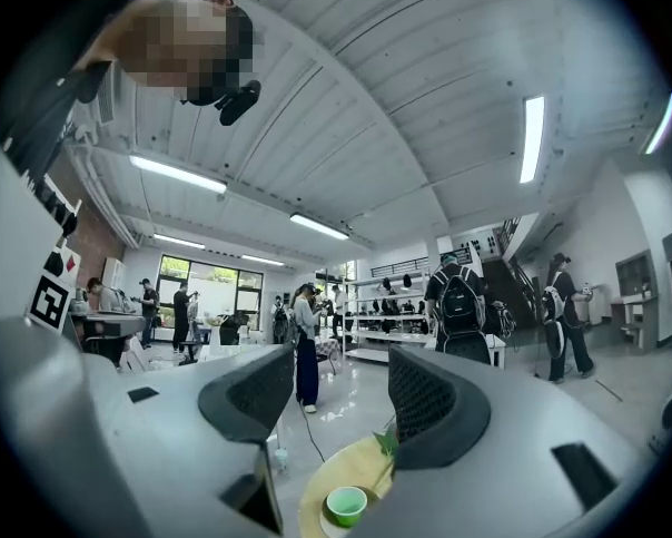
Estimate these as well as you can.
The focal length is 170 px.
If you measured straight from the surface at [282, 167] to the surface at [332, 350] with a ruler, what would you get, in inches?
111.7 in
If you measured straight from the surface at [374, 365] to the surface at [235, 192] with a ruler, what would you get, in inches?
150.7 in
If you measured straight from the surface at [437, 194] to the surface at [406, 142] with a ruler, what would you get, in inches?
46.2 in
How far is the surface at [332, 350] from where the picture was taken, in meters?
2.693 m
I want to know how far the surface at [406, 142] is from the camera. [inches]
57.4 in
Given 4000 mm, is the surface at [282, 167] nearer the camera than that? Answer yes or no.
Yes
